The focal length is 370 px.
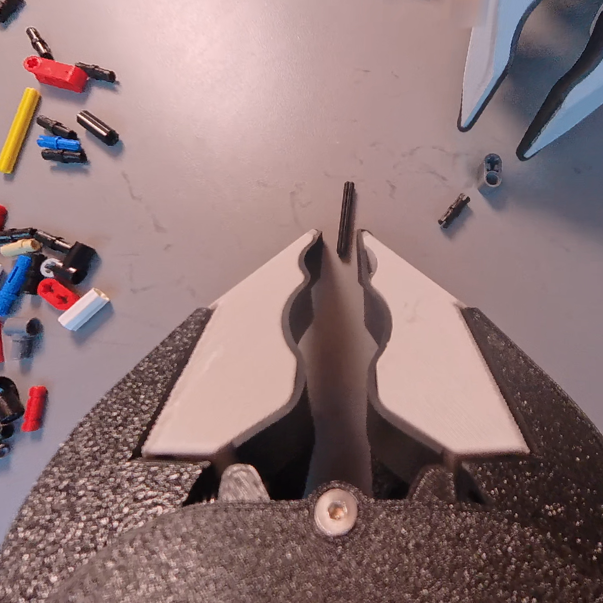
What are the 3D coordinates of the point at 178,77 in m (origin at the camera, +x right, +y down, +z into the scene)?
(-0.053, -0.103, 0.171)

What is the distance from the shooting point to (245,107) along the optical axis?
165 mm

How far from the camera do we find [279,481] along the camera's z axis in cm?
13.8

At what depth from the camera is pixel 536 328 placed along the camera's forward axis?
13.8cm

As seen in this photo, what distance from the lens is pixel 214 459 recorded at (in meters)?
0.067

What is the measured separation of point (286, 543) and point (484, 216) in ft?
0.462

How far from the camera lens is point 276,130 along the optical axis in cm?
16.2

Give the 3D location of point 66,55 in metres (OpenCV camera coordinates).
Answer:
(-0.104, -0.113, 0.177)

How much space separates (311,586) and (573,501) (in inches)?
1.62

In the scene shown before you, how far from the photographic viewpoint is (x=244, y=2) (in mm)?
173

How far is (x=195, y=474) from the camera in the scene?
0.213ft

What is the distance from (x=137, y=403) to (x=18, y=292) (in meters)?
0.116

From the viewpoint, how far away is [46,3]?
0.600 ft

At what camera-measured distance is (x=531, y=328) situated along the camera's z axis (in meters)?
0.138

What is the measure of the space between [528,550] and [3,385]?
17.1 cm

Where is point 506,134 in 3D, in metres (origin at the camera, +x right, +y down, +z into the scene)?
(0.093, -0.075, 0.150)
